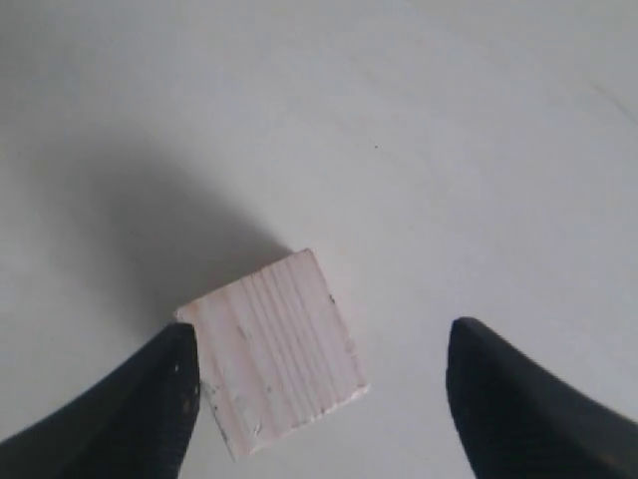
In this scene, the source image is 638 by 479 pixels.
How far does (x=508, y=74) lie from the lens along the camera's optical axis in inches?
9.38

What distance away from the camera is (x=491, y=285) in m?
0.222

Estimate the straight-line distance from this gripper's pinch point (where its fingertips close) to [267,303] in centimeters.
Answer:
4.3

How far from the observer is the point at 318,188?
0.219m

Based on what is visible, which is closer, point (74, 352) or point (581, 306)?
point (74, 352)

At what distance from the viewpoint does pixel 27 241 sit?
0.201 meters

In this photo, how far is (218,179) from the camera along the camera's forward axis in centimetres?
21.4

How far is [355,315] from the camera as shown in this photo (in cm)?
21.3

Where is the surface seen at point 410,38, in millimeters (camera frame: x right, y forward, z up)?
(44, 235, 86)

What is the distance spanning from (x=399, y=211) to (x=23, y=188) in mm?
159

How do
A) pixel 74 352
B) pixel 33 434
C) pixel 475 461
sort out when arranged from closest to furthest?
1. pixel 33 434
2. pixel 475 461
3. pixel 74 352

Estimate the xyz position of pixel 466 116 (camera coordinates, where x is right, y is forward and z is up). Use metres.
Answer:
(0.070, 0.232, 0.049)

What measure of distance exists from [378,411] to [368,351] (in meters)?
0.025

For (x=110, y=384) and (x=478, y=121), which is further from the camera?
(x=478, y=121)

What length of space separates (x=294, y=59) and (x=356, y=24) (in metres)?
0.035

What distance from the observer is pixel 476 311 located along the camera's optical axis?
220 mm

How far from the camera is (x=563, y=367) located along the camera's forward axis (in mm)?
221

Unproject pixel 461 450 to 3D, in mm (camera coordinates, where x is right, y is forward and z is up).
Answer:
(61, 211, -98)

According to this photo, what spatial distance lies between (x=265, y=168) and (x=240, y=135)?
0.72 inches

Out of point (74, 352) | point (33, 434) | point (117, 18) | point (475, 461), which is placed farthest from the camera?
point (117, 18)

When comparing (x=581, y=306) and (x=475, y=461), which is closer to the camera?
(x=475, y=461)

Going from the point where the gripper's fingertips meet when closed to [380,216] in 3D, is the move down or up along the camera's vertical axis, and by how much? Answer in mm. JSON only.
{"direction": "up", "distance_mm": 36}

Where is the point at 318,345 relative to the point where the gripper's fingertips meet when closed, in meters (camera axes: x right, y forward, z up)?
(-0.001, 0.039, -0.007)

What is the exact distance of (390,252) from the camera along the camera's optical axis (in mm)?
219

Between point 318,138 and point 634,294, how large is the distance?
0.163 m

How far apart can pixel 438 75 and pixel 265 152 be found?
0.296ft

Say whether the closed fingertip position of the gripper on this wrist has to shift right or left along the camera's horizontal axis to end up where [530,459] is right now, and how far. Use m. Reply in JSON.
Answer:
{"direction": "right", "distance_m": 0.032}
